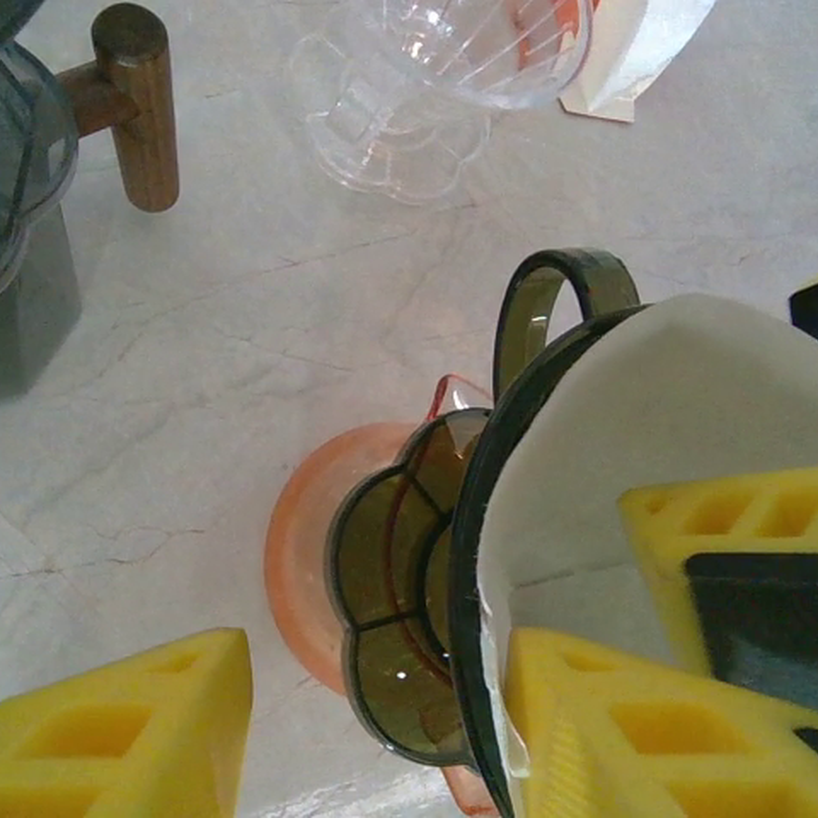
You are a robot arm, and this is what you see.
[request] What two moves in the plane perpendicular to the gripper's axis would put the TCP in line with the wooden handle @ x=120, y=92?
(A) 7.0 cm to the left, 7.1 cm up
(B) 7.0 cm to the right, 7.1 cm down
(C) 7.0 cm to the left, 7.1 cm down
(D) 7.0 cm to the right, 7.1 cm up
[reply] (A)
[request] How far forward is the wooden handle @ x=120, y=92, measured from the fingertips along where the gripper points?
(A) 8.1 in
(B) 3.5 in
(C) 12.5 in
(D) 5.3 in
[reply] (D)
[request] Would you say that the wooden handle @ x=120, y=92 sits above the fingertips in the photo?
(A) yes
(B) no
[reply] (A)
